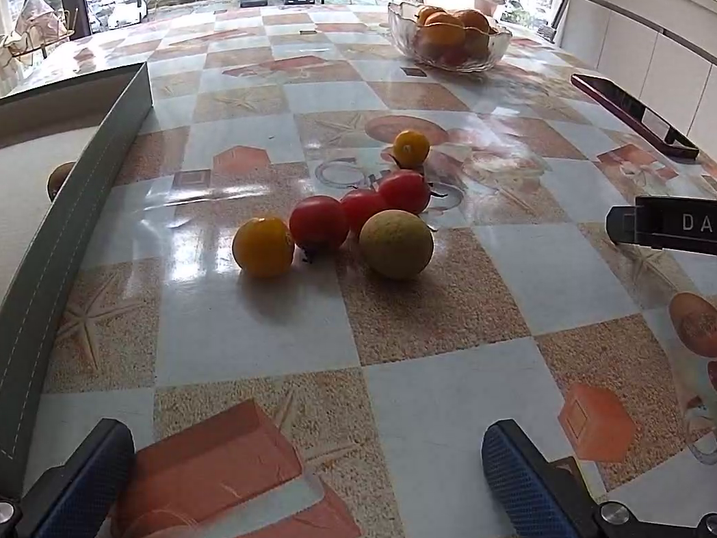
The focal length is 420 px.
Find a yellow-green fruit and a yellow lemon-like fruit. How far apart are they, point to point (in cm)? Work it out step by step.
Yellow-green fruit: at (395, 240), depth ≈ 14.4 cm
Yellow lemon-like fruit: at (262, 246), depth ≈ 14.6 cm
Offset across the image ≈ 4.7 cm
Depth offset = 14.6 - 14.4 = 0.2 cm
Straight-line distance = √(offset across the image² + depth offset²) = √(4.7² + 0.2²) = 4.7 cm
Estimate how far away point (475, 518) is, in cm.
9.6
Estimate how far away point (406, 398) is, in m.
0.124
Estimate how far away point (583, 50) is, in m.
1.377
